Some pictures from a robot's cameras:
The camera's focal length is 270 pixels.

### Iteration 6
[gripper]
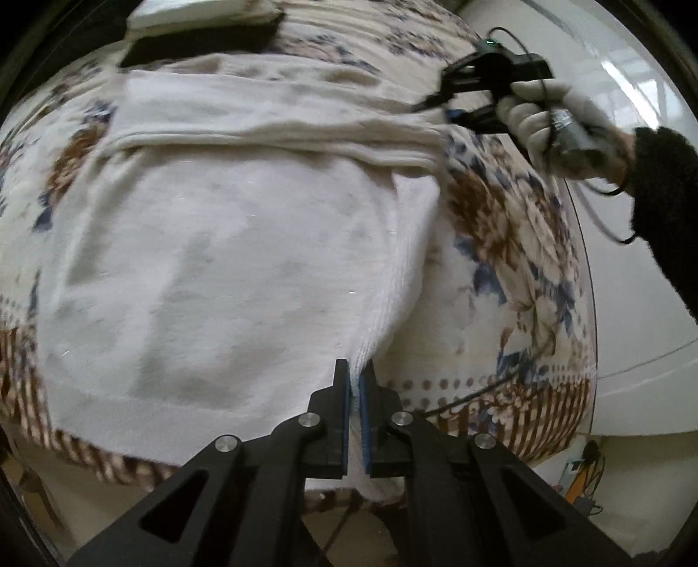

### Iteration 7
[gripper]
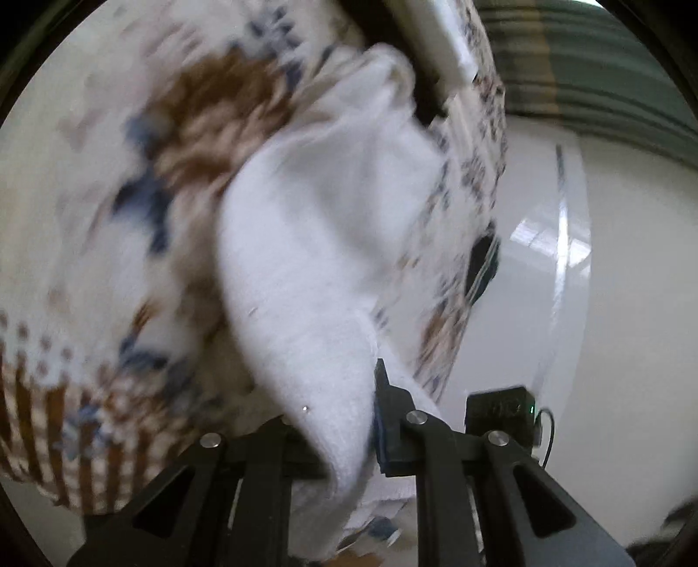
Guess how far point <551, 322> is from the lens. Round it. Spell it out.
Thirty-two inches.
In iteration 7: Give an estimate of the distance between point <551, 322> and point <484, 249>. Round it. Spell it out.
Seventeen inches.
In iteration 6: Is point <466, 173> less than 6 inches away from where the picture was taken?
Nope.
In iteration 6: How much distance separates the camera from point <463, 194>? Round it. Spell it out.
Thirteen inches.
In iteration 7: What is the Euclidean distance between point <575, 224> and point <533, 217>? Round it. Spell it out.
Ten inches.
